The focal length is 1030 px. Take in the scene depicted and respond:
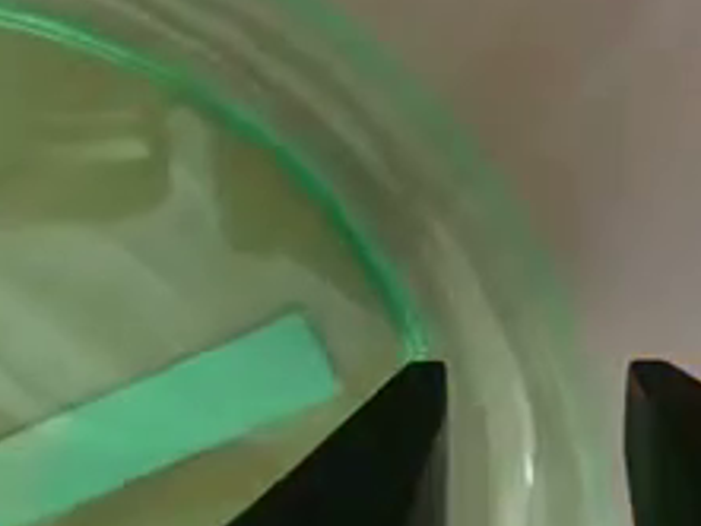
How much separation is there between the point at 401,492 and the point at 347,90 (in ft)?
0.178

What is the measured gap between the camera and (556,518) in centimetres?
14.3

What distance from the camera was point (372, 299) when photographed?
0.410 ft

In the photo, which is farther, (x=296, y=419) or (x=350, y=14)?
(x=296, y=419)

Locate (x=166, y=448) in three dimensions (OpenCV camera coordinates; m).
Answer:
(-0.023, 0.023, 0.134)

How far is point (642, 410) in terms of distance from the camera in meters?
0.096

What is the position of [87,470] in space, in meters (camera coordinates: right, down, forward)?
(-0.033, 0.026, 0.135)

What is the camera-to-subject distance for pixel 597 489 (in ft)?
0.460

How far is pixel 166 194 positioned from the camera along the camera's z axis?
119 millimetres

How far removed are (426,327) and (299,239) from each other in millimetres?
20

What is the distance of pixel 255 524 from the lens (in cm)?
7.0

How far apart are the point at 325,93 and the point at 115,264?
0.032 metres

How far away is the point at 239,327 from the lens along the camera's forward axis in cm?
12.7

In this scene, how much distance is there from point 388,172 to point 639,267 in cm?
3.4

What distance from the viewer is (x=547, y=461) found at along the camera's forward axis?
0.138 metres

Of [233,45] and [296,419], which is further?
[296,419]

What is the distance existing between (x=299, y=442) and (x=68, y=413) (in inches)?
1.14

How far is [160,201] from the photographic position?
0.120m

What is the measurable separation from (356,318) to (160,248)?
0.025 meters

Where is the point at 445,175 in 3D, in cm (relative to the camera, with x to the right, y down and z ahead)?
(1.1, -1.0, 11.9)
